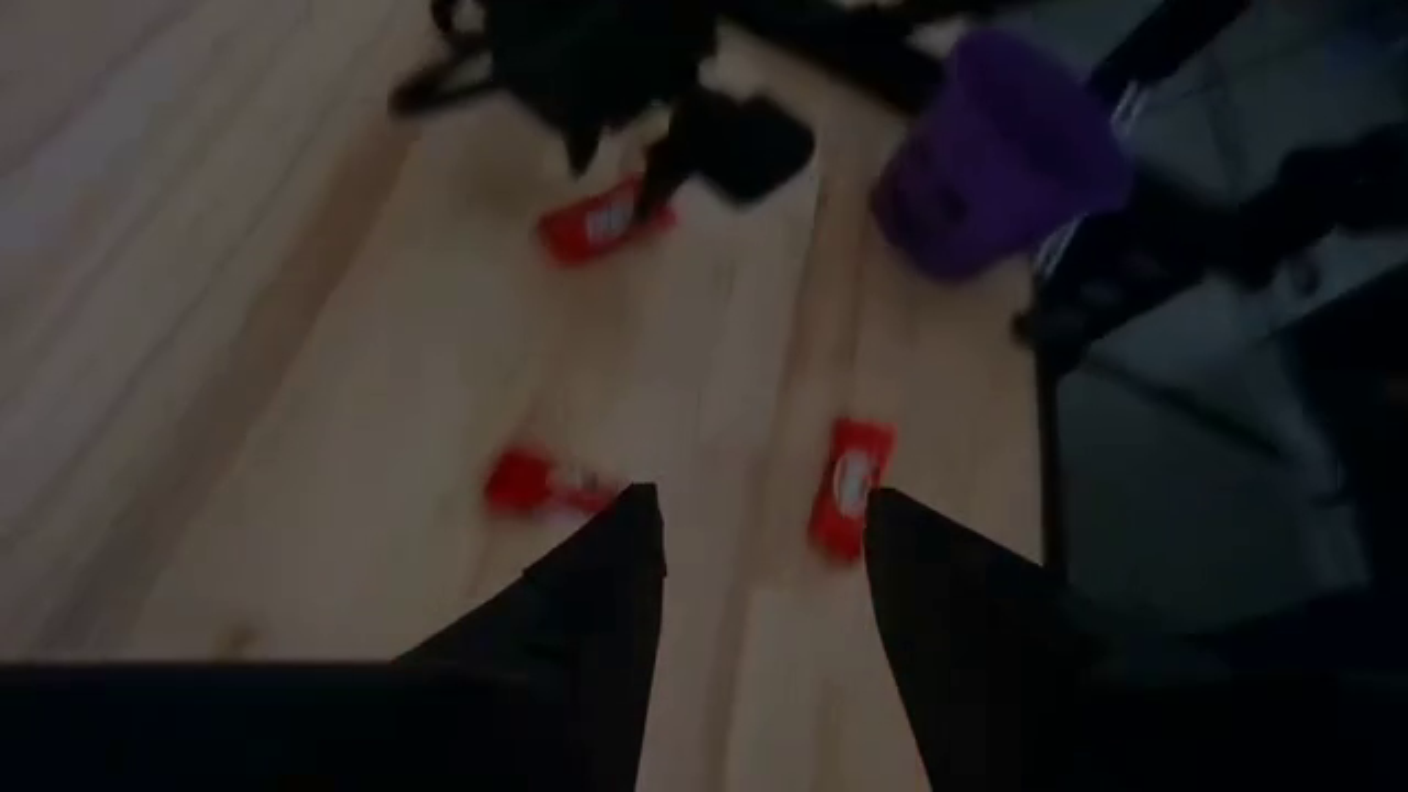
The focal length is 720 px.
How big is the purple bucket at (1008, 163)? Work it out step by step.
True size ≈ 16.4 cm
Edges: (951, 278), (1068, 74)
Size in the image = √((1068 - 951)² + (278 - 74)²) = 235 px
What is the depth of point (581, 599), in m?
0.07
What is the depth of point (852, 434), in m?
0.43
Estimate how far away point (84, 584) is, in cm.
27.3
